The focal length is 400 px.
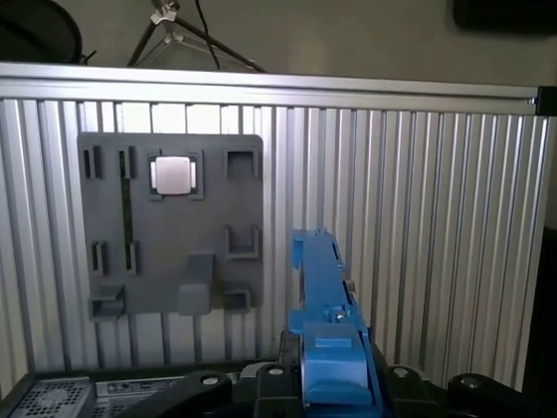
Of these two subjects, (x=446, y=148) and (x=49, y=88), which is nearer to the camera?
(x=49, y=88)

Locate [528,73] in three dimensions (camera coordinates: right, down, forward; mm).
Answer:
(917, -498, 1418)

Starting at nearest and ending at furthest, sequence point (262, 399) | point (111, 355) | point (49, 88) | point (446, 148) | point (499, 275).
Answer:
point (262, 399) < point (49, 88) < point (111, 355) < point (446, 148) < point (499, 275)

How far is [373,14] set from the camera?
4.288 ft

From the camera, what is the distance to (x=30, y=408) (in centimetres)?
42.1

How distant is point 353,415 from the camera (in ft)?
0.339

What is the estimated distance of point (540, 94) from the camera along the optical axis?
0.524m

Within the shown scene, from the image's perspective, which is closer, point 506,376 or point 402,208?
point 402,208

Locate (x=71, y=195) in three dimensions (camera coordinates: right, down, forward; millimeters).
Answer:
(-235, -15, 452)

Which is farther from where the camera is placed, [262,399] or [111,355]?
[111,355]

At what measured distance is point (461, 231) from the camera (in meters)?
0.545

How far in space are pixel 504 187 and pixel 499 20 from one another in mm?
1099

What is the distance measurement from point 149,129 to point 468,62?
1305 mm

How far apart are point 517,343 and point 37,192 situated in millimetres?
697

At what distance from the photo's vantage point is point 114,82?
449 millimetres

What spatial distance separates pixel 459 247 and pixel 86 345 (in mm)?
507

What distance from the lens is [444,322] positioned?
56.1 cm

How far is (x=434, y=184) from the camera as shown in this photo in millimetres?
530

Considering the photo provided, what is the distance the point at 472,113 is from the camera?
52.4cm

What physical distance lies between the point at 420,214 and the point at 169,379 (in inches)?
15.34

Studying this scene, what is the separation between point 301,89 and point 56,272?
1.190 ft

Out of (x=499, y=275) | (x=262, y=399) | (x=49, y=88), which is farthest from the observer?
(x=499, y=275)

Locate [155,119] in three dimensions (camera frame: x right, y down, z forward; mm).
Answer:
(-142, -103, 462)
